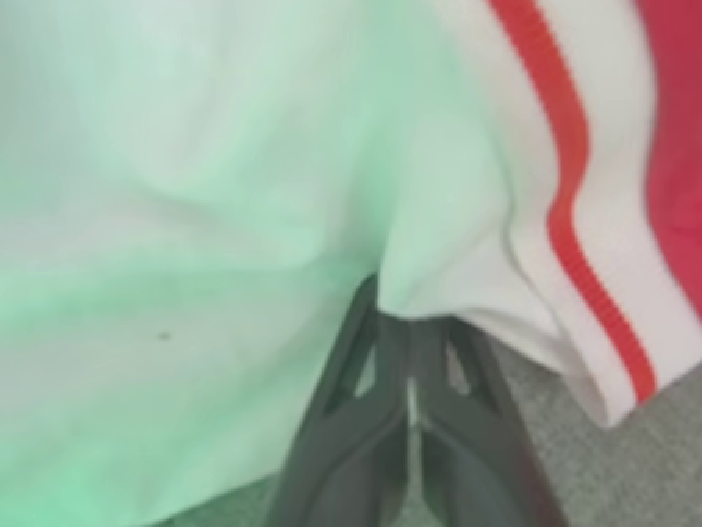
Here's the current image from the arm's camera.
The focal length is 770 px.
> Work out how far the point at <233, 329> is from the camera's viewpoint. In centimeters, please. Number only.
9.9
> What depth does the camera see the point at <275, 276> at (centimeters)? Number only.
9.8
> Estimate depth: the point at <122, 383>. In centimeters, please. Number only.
9.8
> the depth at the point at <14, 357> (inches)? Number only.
3.8
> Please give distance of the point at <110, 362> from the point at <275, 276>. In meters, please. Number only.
0.023
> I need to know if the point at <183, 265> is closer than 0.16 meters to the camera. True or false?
true
